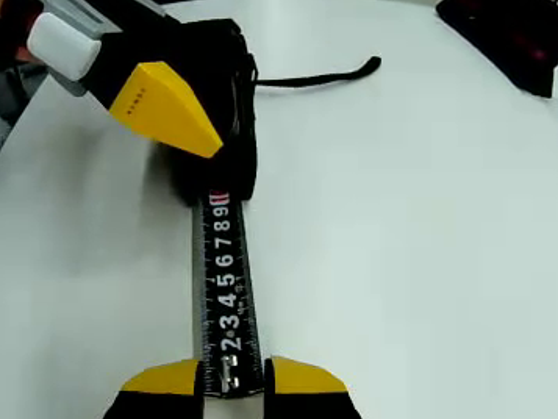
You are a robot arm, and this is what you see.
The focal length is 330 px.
What is the distance between the camera and the black tape measure case at (216, 77), in centimetres? Leave out the unit. 13.9
Find which of the point at (67, 33) and the point at (494, 313) lies farther from the camera. point at (494, 313)
Is the point at (66, 350) less than 30 cm away from where the picture was taken? yes
What's the depth of the point at (200, 147) in this frame, in centimetres? Leave out the unit. 13.2
How far back from the lens is the point at (35, 404), in centimetres? Leave out the unit. 11.0
